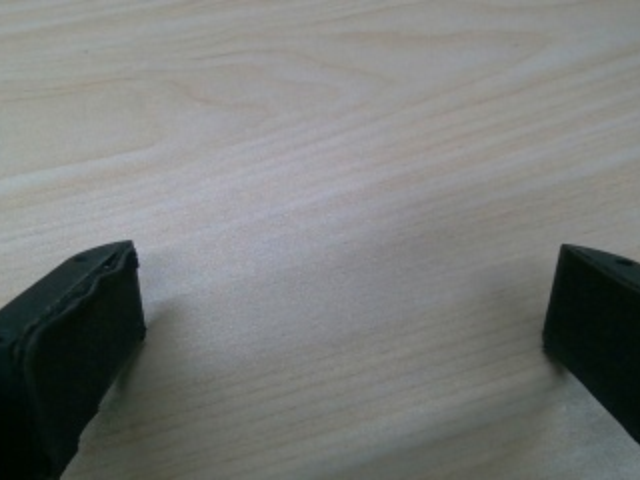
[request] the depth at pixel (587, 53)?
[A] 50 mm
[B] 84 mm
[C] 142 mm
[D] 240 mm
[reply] [C] 142 mm
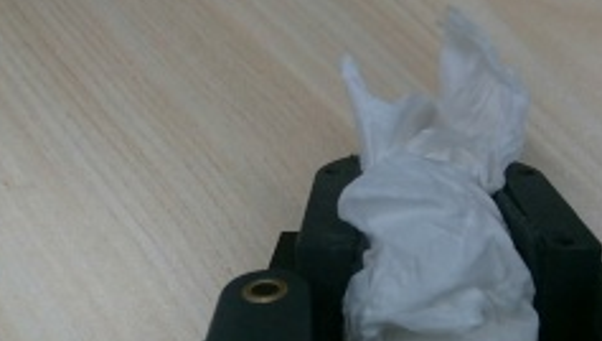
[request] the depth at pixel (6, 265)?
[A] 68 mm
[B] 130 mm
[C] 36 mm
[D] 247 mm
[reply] [B] 130 mm
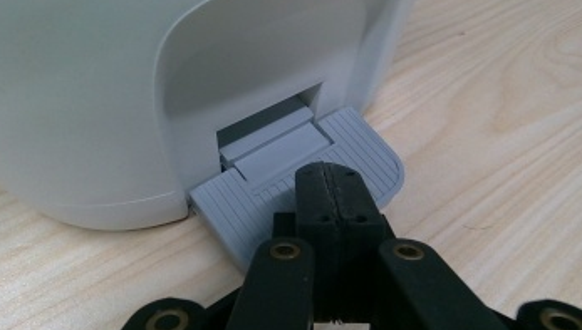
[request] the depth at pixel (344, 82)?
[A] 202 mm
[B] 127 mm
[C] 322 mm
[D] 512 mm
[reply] [B] 127 mm
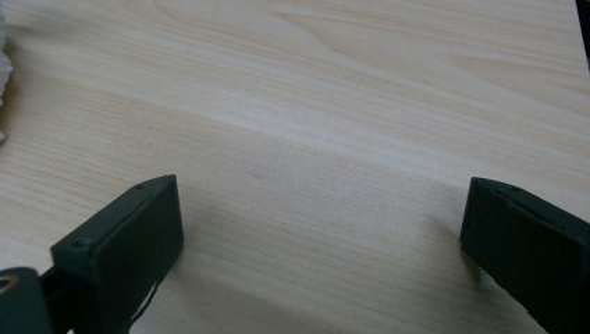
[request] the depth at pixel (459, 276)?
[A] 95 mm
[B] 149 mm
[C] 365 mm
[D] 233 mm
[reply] [A] 95 mm
